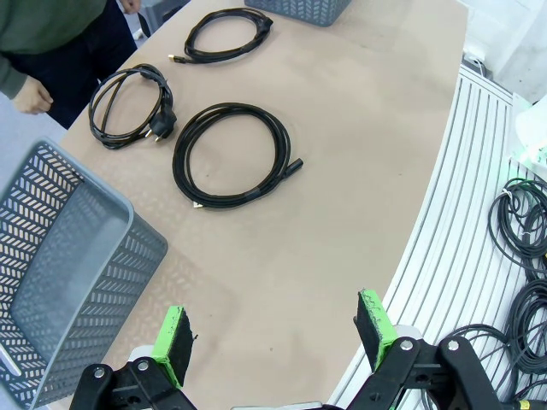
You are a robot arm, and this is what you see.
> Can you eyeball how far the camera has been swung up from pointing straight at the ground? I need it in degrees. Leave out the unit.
19
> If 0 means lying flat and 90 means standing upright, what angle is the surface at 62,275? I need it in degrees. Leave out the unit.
1
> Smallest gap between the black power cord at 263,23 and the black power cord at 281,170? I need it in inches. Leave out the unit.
4
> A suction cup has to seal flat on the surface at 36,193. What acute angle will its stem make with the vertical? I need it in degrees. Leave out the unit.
88
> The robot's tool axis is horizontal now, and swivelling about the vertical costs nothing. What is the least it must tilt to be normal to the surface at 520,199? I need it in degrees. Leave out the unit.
85
